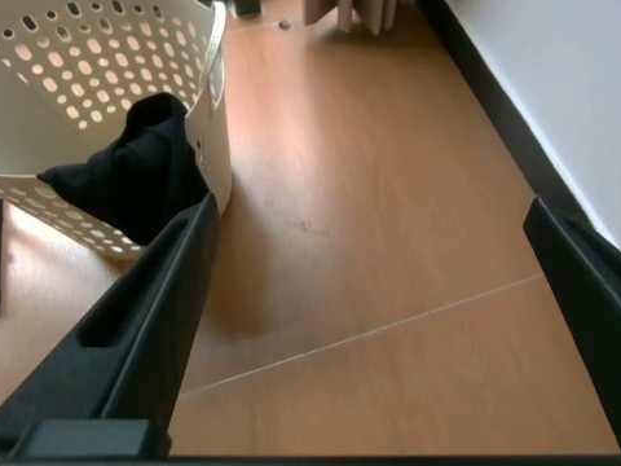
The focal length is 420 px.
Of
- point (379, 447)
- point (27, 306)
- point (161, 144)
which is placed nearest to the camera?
point (161, 144)

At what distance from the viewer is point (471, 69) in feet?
3.038

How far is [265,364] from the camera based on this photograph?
27.33 inches

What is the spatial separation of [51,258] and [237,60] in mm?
598

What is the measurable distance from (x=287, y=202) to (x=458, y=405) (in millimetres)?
476

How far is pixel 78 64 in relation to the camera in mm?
756

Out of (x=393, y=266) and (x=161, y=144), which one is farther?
(x=393, y=266)

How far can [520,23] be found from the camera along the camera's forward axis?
2.484 ft

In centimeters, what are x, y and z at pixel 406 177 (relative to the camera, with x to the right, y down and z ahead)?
(20.1, -11.4, 85.0)

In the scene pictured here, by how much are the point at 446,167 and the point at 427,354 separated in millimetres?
393

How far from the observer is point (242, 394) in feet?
2.207

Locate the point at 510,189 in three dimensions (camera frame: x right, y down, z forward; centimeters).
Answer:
(41.4, -9.0, 82.9)

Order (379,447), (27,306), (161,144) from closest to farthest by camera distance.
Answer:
(161,144) → (379,447) → (27,306)

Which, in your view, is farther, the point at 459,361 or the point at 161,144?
the point at 459,361

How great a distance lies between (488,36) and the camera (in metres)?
0.851

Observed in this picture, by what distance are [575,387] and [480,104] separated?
623 mm

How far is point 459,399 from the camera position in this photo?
25.58 inches

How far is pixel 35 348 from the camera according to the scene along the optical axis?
0.716 m

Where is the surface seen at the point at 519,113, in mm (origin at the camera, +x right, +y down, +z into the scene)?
(426, -244, 813)

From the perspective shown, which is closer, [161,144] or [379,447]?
[161,144]

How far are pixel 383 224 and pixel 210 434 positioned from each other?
1.532 ft

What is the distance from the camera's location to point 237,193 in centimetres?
84.8

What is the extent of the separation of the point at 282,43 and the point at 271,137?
301 millimetres
